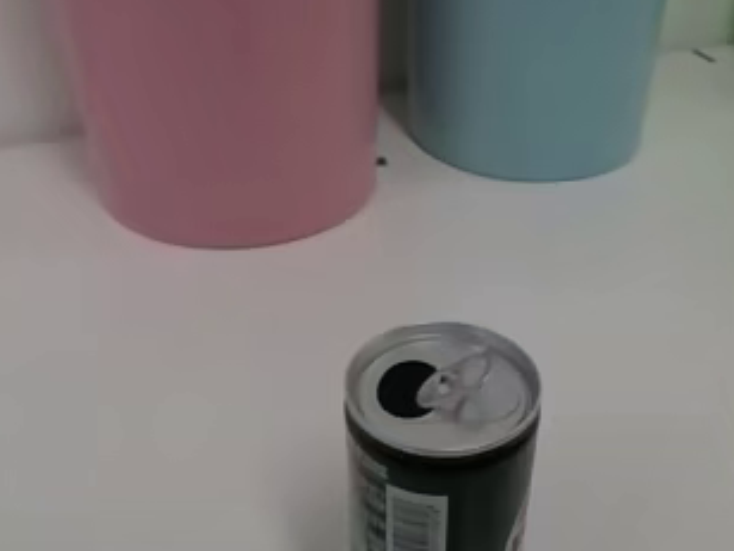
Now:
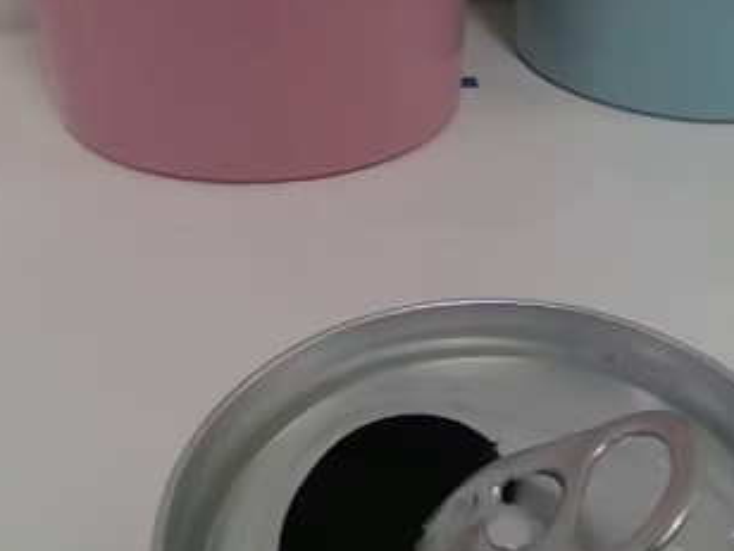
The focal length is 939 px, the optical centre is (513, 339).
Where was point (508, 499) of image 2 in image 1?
[442, 381]
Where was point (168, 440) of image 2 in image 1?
[241, 407]
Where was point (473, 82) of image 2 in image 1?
[383, 161]
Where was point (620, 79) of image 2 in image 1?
[484, 157]
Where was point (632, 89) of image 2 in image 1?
[492, 163]
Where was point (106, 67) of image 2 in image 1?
[151, 182]
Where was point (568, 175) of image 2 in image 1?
[453, 227]
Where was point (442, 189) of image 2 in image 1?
[373, 243]
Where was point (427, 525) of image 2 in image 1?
[420, 389]
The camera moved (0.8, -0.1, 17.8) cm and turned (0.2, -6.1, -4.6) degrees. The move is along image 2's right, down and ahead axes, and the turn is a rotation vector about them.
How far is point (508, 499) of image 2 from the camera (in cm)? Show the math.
Same point in image 1: (442, 381)
Lens distortion: small
Corrected for the turn = (442, 381) rotated by (-0.2, 6.1, 4.6) degrees = (539, 382)
Shift in y = 382 - 499 = -117 px
Pixels from centre = 382 - 339 = 43 px
Depth = (focal length * move down - pixels from centre * move ahead) / shift = (939 * (-0.1) - 43 * 17.8) / (-117) = (-93.9 - 765.4) / (-117) = -859.3 / (-117) = 7.3 cm
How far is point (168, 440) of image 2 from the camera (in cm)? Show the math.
Same point in image 1: (241, 407)
Lens distortion: small
Corrected for the turn = (241, 407) rotated by (-0.2, 6.1, 4.6) degrees = (342, 391)
Shift in x = 342 - 168 = 174 px
Pixels from centre = 342 - 513 = -171 px
Depth = (focal length * move right - pixels from centre * move ahead) / shift = (939 * 0.8 - (-171) * 17.8) / 174 = (751.2 - (-3043.8)) / 174 = 3795 / 174 = 21.8 cm
